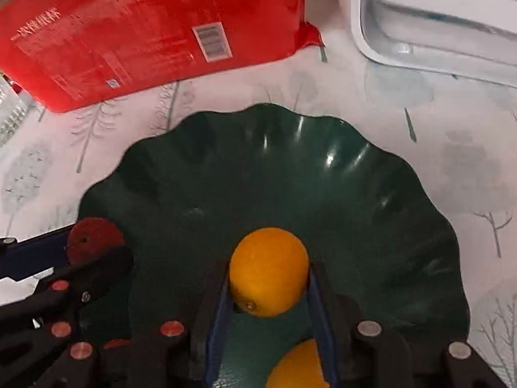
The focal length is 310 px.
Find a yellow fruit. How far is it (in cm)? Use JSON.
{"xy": [269, 265], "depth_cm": 10.4}
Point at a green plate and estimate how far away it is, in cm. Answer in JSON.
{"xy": [188, 190], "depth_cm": 19.0}
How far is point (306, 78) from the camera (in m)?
0.237
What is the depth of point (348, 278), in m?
0.156
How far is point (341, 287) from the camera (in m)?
0.155
